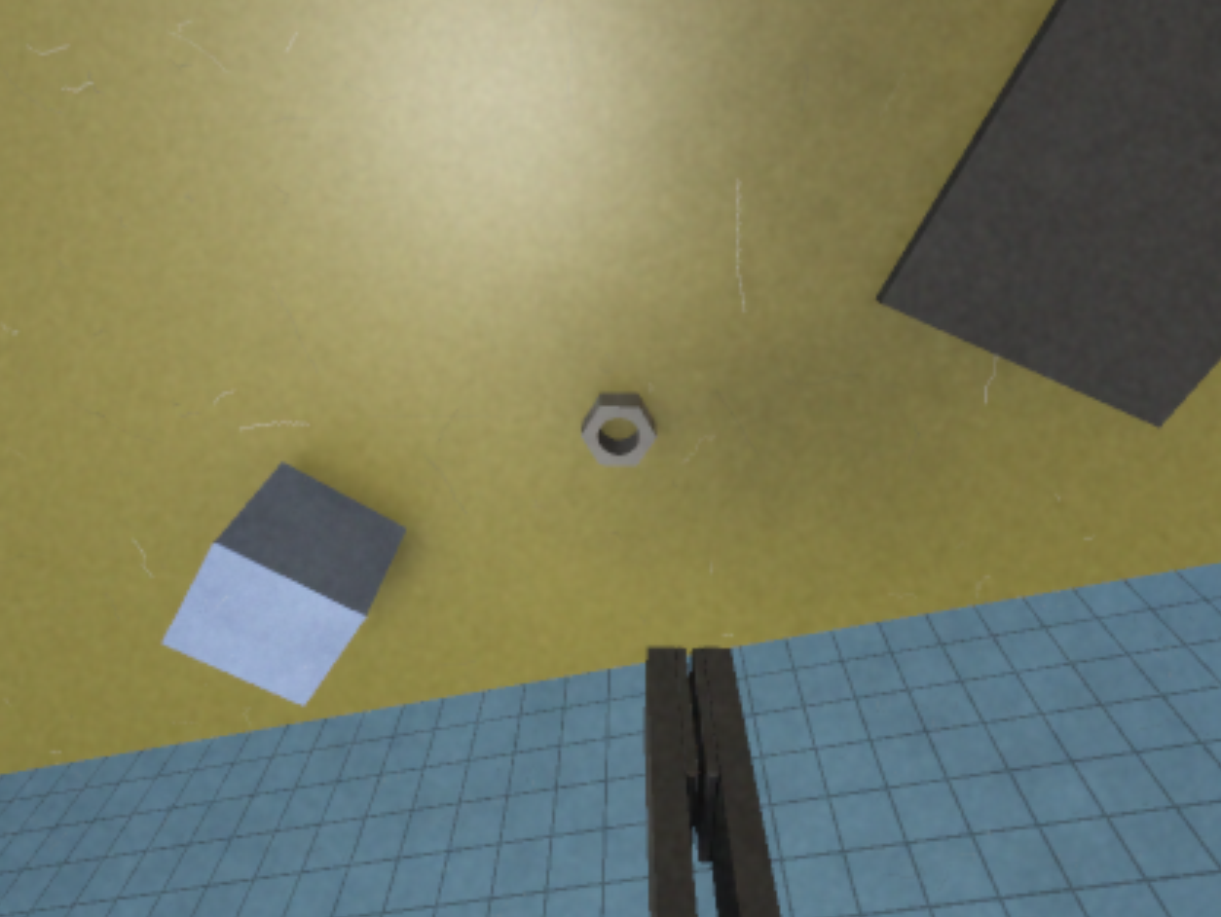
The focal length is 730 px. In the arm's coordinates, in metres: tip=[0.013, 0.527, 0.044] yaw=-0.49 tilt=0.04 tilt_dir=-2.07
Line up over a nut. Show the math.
Nut: at (617, 445)
Going straight down, the gripper lands at: (662, 434)
Error right in the picture ≈ -0.012 m
Error up in the picture ≈ -0.002 m
Picture right, in the arm's axes = (cos(yaw), sin(yaw)) = (cos(-0.49), sin(-0.49)) = (0.882, -0.471)
Picture up, in the arm's axes = (-sin(yaw), cos(yaw)) = (0.471, 0.882)
Move = error right × picture right + error up × picture up = -0.012 × (0.882, -0.471) + (-0.002) × (0.471, 0.882) = (-0.012, 0.004) m
Target = tip + move = (0.013, 0.527) + (-0.012, 0.004) = (0.001, 0.531) m
Length of the move = √((-0.012)² + 0.004²) = 0.013 m
Lined up before moving (within 0.02 m)? 0.013 < 0.02, so yes
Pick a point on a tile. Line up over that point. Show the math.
Tile: at (1158, 165)
Going straight down, the gripper lands at: (662, 434)
Error right in the picture ≈ 0.099 m
Error up in the picture ≈ 0.064 m
Picture right, in the arm's axes = (cos(yaw), sin(yaw)) = (cos(-0.49), sin(-0.49)) = (0.882, -0.471)
Picture up, in the arm's axes = (-sin(yaw), cos(yaw)) = (0.471, 0.882)
Move = error right × picture right + error up × picture up = 0.099 × (0.882, -0.471) + 0.064 × (0.471, 0.882) = (0.117, 0.010) m
Target = tip + move = (0.013, 0.527) + (0.117, 0.010) = (0.130, 0.537) m
Length of the move = √(0.117² + 0.010²) = 0.117 m
Lined up before moving (within 0.02 m)? 0.117 ≥ 0.02, so no
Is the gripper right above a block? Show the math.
Block: at (287, 585)
Going straight down, the gripper lands at: (662, 434)
Error right in the picture ≈ -0.086 m
Error up in the picture ≈ -0.021 m
Picture right, in the arm's axes = (cos(yaw), sin(yaw)) = (cos(-0.49), sin(-0.49)) = (0.882, -0.471)
Picture up, in the arm's axes = (-sin(yaw), cos(yaw)) = (0.471, 0.882)
Move = error right × picture right + error up × picture up = -0.086 × (0.882, -0.471) + (-0.021) × (0.471, 0.882) = (-0.086, 0.022) m
Target = tip + move = (0.013, 0.527) + (-0.086, 0.022) = (-0.073, 0.549) m
Length of the move = √((-0.086)² + 0.022²) = 0.089 m
Lined up (within 0.02 m)? 0.089 ≥ 0.02, so no
